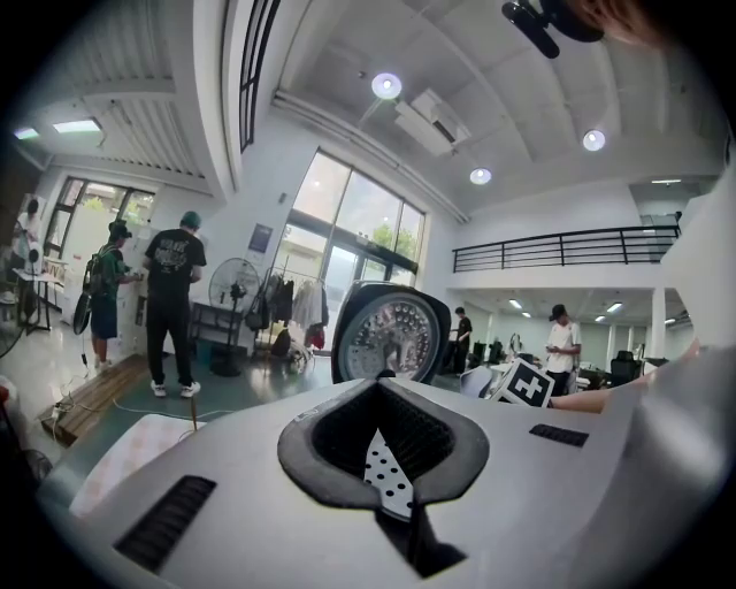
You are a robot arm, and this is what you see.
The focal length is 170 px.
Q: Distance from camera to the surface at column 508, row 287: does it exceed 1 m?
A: yes
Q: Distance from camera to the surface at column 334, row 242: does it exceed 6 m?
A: no
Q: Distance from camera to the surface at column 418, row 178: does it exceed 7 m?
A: no
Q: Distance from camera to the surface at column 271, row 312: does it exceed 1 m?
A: yes
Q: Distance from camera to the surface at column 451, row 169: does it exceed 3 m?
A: yes
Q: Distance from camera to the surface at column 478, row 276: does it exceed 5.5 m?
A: no
